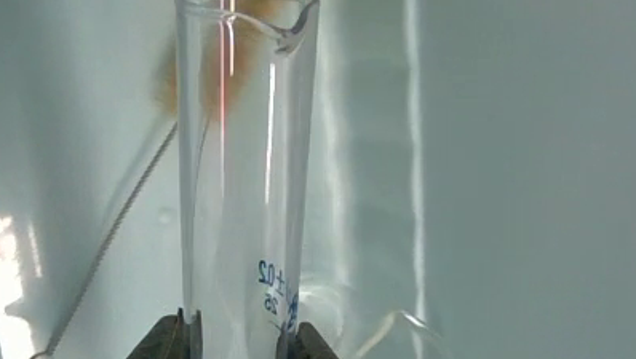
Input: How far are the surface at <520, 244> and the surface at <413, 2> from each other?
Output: ~91 mm
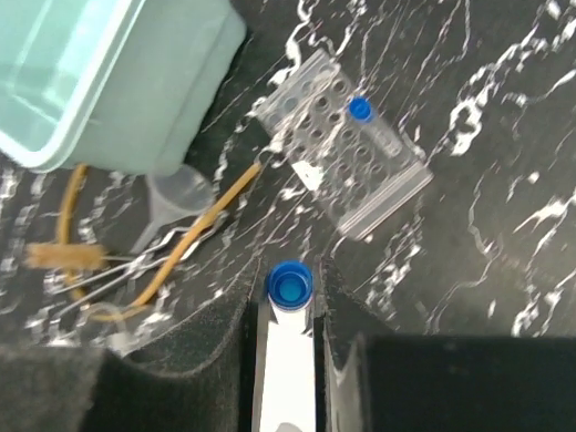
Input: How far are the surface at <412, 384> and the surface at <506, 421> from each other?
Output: ~6 mm
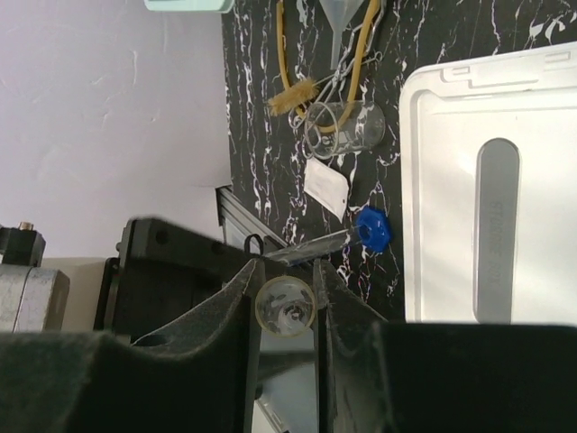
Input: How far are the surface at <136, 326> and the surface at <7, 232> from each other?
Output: ~76 mm
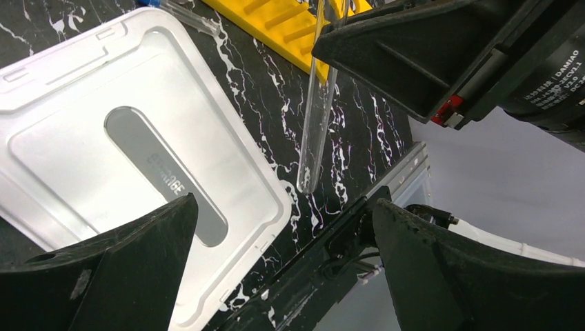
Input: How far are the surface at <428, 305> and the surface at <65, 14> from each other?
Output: ~322 mm
